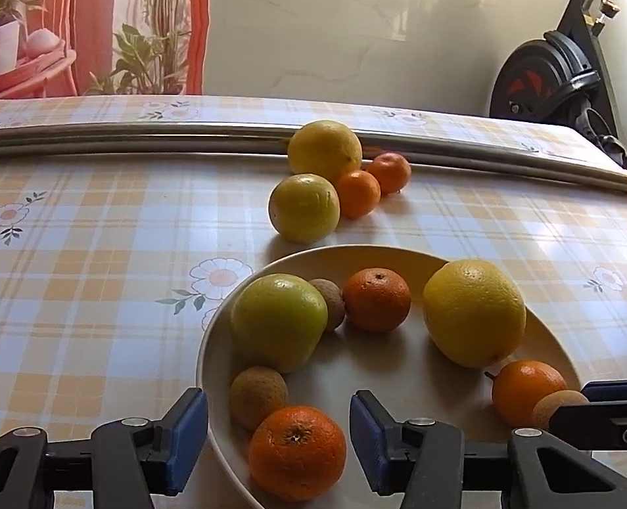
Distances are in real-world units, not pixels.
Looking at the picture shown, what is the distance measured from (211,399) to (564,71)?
1.329m

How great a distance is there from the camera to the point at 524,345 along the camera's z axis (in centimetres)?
26.2

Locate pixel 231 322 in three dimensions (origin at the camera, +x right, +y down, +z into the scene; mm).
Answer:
(-38, 31, 221)

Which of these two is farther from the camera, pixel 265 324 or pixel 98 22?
pixel 98 22

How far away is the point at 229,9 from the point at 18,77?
788 mm

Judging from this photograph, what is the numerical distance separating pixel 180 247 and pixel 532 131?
54.3 centimetres

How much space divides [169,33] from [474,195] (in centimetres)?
93.7

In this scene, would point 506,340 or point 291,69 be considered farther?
point 291,69

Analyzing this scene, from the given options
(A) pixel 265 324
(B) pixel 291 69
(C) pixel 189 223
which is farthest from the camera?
(B) pixel 291 69

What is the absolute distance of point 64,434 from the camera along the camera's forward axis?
19.4 cm

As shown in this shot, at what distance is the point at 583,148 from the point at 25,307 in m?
0.698

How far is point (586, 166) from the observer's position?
19.31 inches

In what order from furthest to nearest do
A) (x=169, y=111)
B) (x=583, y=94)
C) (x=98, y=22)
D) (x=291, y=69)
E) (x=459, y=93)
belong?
(x=459, y=93), (x=291, y=69), (x=583, y=94), (x=98, y=22), (x=169, y=111)

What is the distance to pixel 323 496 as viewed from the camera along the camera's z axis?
0.617ft

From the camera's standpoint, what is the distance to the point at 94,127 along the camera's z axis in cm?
39.0

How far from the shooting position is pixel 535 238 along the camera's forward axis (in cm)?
39.4

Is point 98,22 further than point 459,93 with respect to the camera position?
No

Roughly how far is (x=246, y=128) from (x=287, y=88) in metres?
1.161

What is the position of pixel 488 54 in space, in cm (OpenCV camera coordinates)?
(61.9, -70.1, 154.8)

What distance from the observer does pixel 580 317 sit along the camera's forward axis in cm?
31.8

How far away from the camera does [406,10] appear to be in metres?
1.419

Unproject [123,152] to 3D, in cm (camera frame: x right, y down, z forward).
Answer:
(-16.4, -9.1, 40.0)

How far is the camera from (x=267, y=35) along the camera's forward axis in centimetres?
138.3
